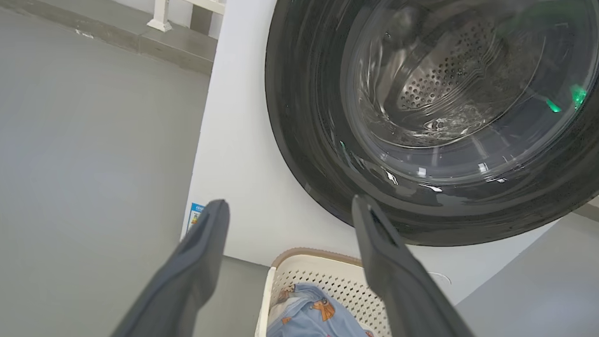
> Check whether the point at (485, 227) lies at a greater depth than the point at (182, 58).
A) No
B) Yes
A)
> Estimate the distance between the camera and the point at (500, 309).
A) 139.1 cm
B) 261.3 cm
C) 39.4 cm
D) 74.0 cm
D)
> When you look at this picture and think about how far things are from the camera, which would you say is nearer, the point at (389, 6) or the point at (56, 111)?
A) the point at (56, 111)
B) the point at (389, 6)
B)
> Find the distance between the point at (56, 111) and the point at (182, 58).
A) 35.9 cm
B) 78.0 cm
C) 169.6 cm
A)
> Estimate, in the real 3D scene, the distance from the point at (389, 6) to the point at (500, 309).
A) 36.8 cm
B) 8.9 cm
C) 18.1 cm
D) 75.1 cm
D)
> How far is the point at (485, 227) to the point at (592, 142)?
A) 28.7 cm
B) 16.7 cm
B)
> Is the point at (592, 142) farther from the camera than the point at (148, 169)?
A) No
B) Yes
A)
